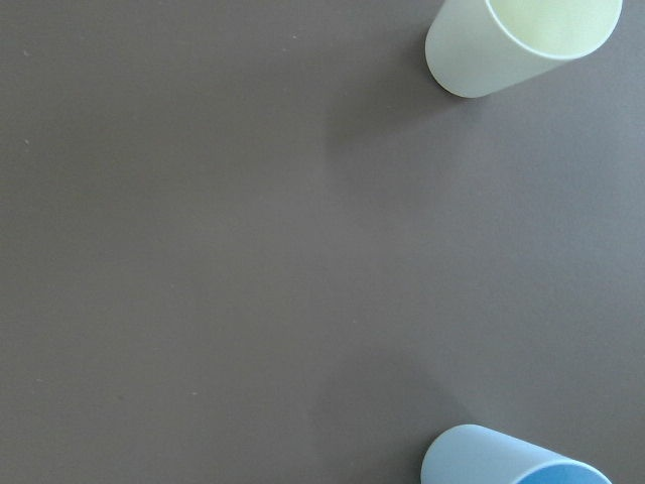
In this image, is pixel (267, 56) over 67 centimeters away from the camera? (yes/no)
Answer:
No
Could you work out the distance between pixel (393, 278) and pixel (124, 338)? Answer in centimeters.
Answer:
15.6 centimeters
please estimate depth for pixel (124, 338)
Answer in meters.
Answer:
0.252 meters
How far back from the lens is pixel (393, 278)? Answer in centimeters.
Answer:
28.5 centimeters
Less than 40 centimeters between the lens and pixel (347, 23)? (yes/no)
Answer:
Yes
